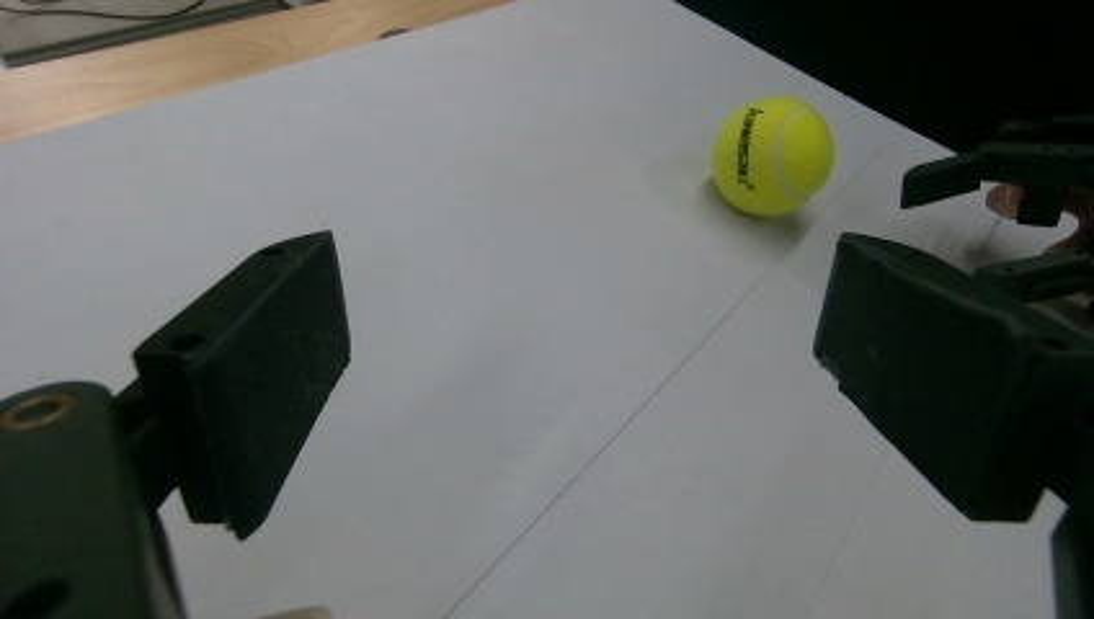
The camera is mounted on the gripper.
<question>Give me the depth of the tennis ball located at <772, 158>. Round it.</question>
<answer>0.30 m.</answer>
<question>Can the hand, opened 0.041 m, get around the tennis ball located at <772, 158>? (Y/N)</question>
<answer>N.</answer>
